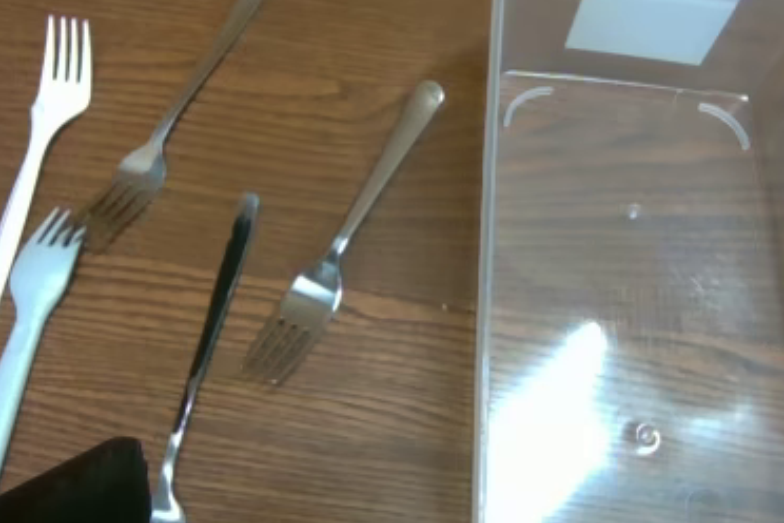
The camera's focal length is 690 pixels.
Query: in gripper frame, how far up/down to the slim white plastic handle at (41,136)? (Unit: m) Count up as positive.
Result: -0.039
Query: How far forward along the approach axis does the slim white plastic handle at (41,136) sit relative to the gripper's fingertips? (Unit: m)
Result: 0.268
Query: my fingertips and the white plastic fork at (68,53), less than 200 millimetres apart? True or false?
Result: False.
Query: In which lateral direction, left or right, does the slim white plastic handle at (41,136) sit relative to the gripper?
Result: left
